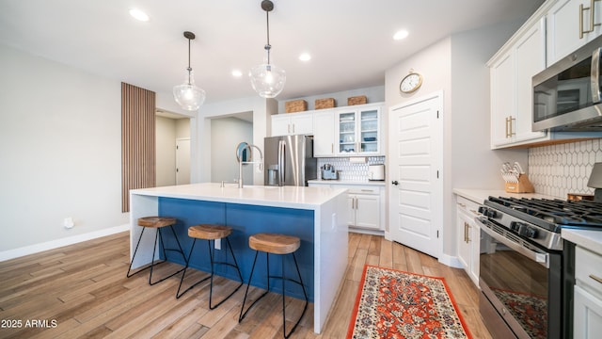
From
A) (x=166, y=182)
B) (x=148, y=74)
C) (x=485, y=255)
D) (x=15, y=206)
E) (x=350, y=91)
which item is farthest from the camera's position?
(x=166, y=182)

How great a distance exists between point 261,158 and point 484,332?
2.34 metres

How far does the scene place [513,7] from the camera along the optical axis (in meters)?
2.09

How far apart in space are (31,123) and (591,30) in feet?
18.5

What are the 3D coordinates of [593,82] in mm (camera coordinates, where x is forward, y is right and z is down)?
(1066, 1462, -436)

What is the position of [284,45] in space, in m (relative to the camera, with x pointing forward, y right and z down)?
(2.77, -0.21, -1.61)

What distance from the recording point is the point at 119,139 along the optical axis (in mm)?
3906

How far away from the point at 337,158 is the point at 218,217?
287 centimetres

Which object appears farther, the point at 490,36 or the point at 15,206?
the point at 15,206

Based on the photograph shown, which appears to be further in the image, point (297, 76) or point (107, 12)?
point (297, 76)

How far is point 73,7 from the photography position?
208 cm

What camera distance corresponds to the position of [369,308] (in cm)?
175

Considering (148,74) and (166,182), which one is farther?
(166,182)

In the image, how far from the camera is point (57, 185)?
3189 millimetres

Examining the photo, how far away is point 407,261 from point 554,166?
1667 mm

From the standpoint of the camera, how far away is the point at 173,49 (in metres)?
2.85

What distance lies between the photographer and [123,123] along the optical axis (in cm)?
394

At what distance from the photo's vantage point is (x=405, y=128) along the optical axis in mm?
3055

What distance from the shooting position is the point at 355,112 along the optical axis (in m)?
3.99

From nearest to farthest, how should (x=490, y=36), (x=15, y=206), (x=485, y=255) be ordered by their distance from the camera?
(x=485, y=255), (x=490, y=36), (x=15, y=206)

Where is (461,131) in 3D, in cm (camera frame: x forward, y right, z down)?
(246, 185, -44)

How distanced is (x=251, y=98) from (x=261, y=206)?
3563 millimetres

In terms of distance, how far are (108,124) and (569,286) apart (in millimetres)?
5494
